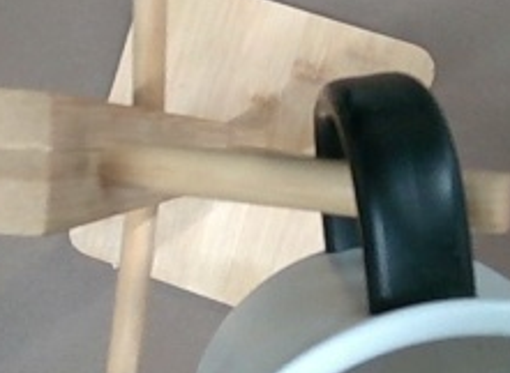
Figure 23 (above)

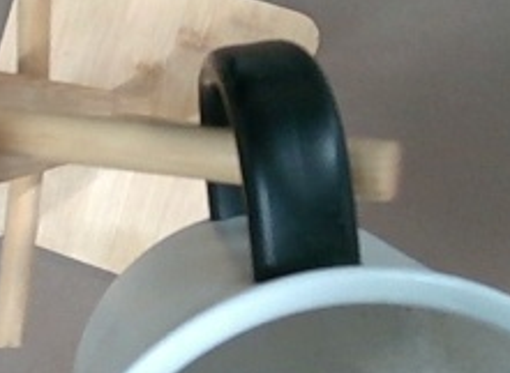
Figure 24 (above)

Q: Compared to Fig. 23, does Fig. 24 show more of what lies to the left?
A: no
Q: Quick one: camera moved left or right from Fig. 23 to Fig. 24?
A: right
